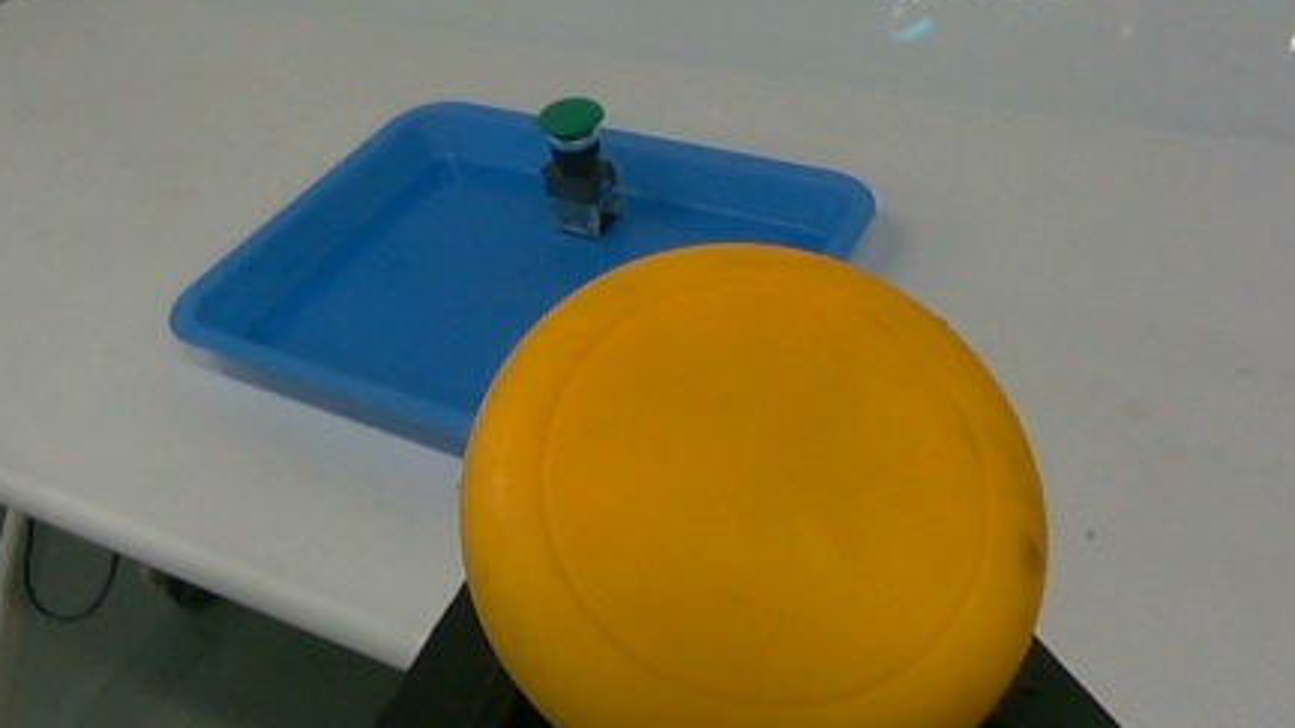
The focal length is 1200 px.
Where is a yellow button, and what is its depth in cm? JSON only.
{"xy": [756, 525], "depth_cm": 7.3}
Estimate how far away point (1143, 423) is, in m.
0.552
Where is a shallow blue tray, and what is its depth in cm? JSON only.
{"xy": [379, 304], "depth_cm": 68.0}
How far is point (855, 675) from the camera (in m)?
0.069
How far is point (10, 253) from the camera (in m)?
0.778
